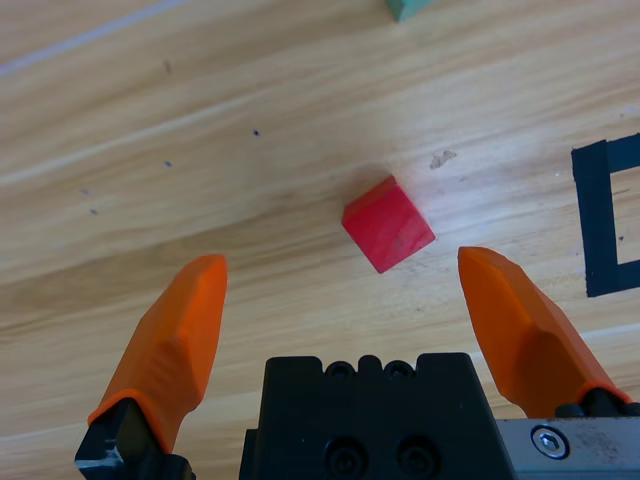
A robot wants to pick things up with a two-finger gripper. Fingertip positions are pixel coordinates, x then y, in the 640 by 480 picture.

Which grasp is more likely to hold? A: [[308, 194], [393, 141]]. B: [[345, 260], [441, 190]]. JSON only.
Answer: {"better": "B", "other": "misses"}

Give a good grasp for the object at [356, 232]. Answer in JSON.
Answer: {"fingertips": [[346, 245], [427, 190]]}

